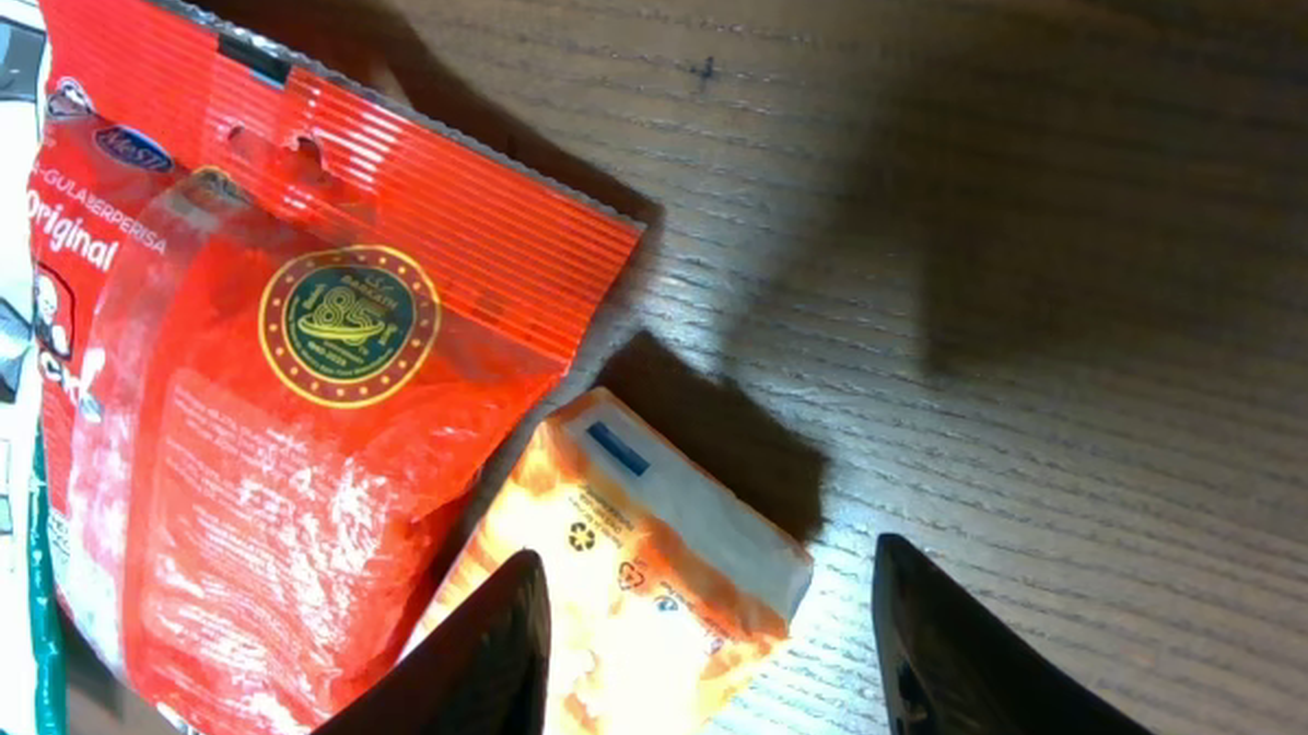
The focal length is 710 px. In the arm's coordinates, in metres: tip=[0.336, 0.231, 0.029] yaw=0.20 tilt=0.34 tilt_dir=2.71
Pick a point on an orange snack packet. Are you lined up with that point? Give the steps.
Orange snack packet: at (679, 576)
Where the gripper would land: (726, 537)
Error right in the image ≈ -0.006 m
Error up in the image ≈ -0.003 m
Image right, in the arm's axes = (cos(yaw), sin(yaw)) = (cos(0.20), sin(0.20)) = (0.980, 0.199)
Image up, in the arm's axes = (-sin(yaw), cos(yaw)) = (-0.199, 0.980)
Move = error right × image right + error up × image up = -0.006 × (0.980, 0.199) + (-0.003) × (-0.199, 0.980) = (-0.005, -0.004) m
Target = tip + move = (0.336, 0.231) + (-0.005, -0.004) = (0.331, 0.227) m
Length of the move = √((-0.005)² + (-0.004)²) = 0.006 m
Lined up (within 0.02 m)? 0.006 < 0.02, so yes
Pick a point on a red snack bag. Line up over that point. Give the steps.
Red snack bag: at (313, 322)
Where the gripper would land: (726, 537)
Error right in the image ≈ -0.067 m
Error up in the image ≈ 0.033 m
Image right, in the arm's axes = (cos(yaw), sin(yaw)) = (cos(0.20), sin(0.20)) = (0.980, 0.199)
Image up, in the arm's axes = (-sin(yaw), cos(yaw)) = (-0.199, 0.980)
Move = error right × image right + error up × image up = -0.067 × (0.980, 0.199) + 0.033 × (-0.199, 0.980) = (-0.072, 0.019) m
Target = tip + move = (0.336, 0.231) + (-0.072, 0.019) = (0.264, 0.250) m
Length of the move = √((-0.072)² + 0.019²) = 0.074 m
Lined up to begin with (within 0.02 m)? 0.074 ≥ 0.02, so no
